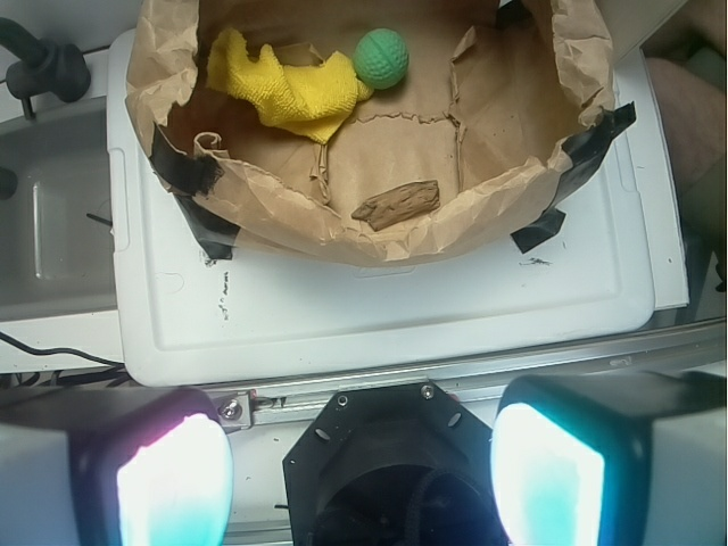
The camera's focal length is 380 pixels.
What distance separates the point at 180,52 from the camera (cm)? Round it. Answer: Approx. 18 centimetres
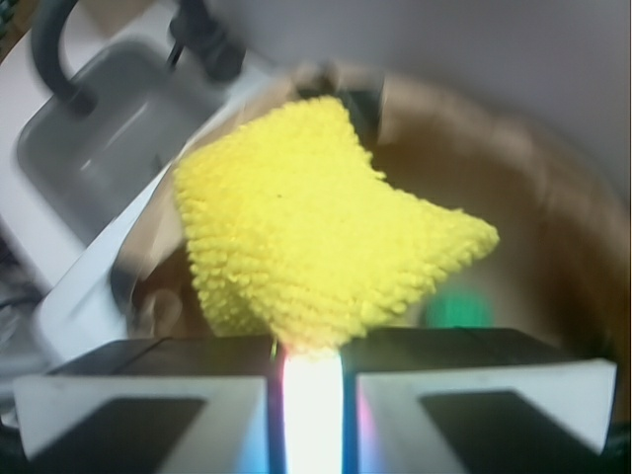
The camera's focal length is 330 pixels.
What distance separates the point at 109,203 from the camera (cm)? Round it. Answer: Approx. 30 centimetres
